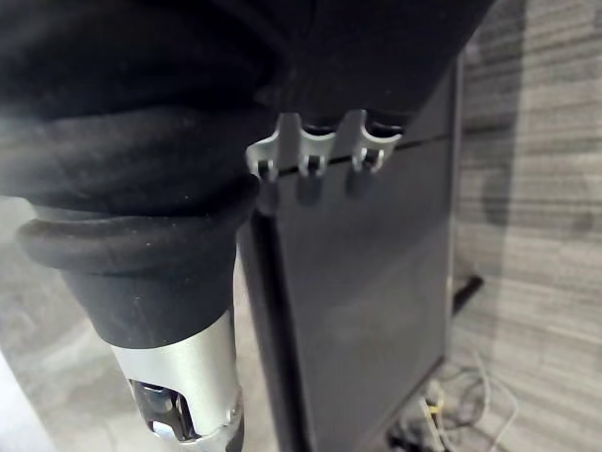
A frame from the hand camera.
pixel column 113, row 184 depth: 4.4 cm
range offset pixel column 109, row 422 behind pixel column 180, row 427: 11.7 cm
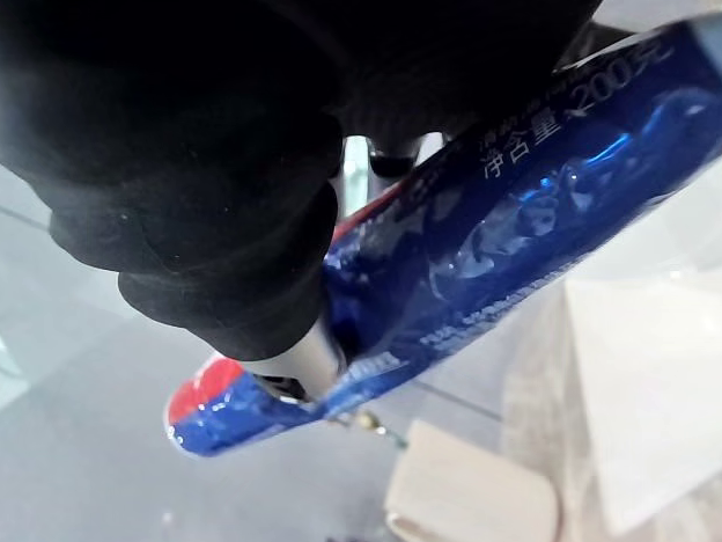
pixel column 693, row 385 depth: 26.1 cm
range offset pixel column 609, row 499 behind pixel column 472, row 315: 11.5 cm
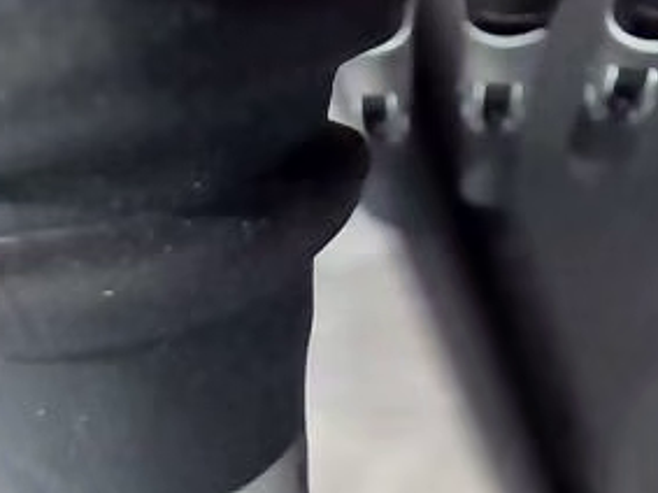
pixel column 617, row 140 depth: 16.7 cm
